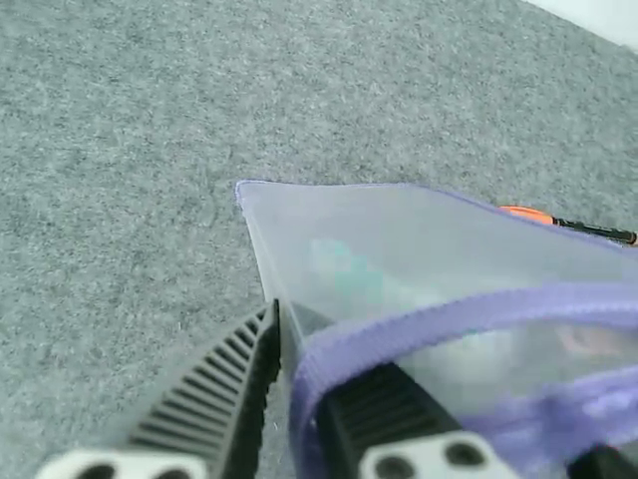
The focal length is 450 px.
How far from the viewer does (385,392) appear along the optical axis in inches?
3.79

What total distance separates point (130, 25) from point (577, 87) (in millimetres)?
360

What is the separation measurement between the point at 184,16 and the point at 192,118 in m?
0.082

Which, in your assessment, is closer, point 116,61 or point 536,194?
point 116,61

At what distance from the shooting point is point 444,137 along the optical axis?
340 mm

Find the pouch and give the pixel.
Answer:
(429, 259)

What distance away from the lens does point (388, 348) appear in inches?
3.86

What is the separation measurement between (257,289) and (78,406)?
0.366 feet

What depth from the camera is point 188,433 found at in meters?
0.084

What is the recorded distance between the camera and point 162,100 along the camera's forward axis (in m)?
0.298

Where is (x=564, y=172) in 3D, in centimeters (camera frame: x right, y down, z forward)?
(19.4, -5.4, 35.6)

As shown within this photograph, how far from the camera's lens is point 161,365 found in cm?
25.0

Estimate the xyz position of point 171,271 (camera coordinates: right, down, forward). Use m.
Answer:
(-0.086, 0.019, 0.266)

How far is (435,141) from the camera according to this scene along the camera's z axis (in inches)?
13.28

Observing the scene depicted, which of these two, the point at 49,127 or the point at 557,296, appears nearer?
the point at 557,296

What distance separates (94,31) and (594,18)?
0.415 meters

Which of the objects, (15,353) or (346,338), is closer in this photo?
(346,338)

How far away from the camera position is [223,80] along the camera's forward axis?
0.313m
